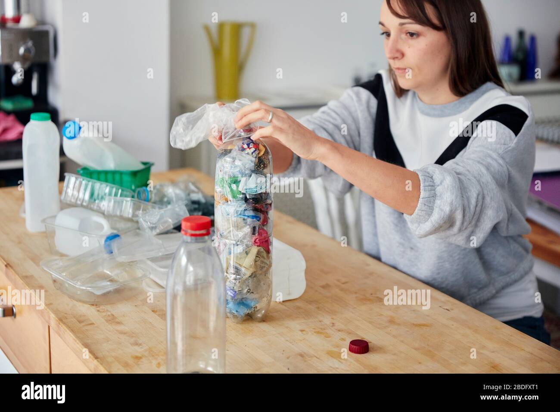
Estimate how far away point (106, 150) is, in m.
1.468
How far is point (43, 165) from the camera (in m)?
1.401
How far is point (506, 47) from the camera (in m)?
3.461
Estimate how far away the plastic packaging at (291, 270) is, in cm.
117.9
